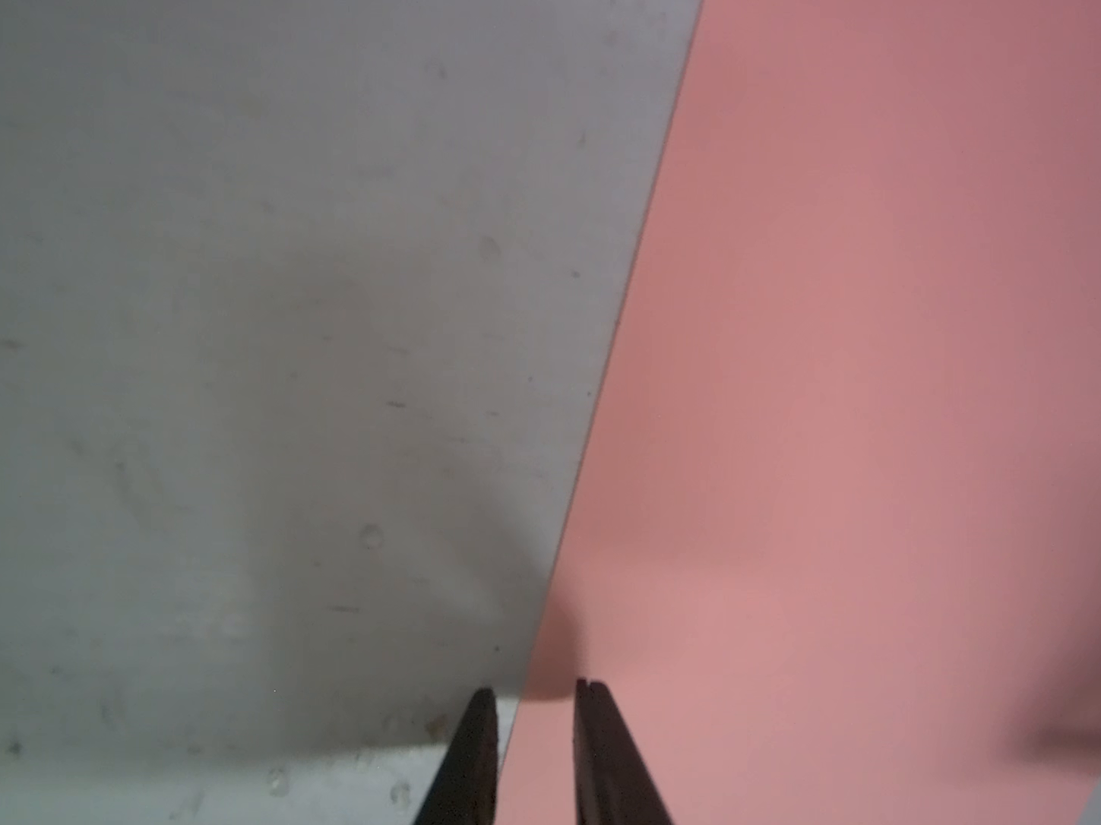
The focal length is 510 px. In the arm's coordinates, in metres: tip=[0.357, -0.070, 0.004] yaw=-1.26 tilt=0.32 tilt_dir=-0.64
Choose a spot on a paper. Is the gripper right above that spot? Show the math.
Paper: at (849, 365)
Where the gripper would land: (543, 703)
Error right in the picture ≈ 0.058 m
Error up in the picture ≈ 0.057 m
Picture right, in the arm's axes = (cos(yaw), sin(yaw)) = (cos(-1.26), sin(-1.26)) = (0.306, -0.952)
Picture up, in the arm's axes = (-sin(yaw), cos(yaw)) = (0.952, 0.306)
Move = error right × picture right + error up × picture up = 0.058 × (0.306, -0.952) + 0.057 × (0.952, 0.306) = (0.072, -0.038) m
New position = tip + move = (0.357, -0.070) + (0.072, -0.038) = (0.429, -0.108) m
Distance to move = √(0.072² + (-0.038)²) = 0.081 m
Lined up (within 0.02 m)? 0.081 ≥ 0.02, so no
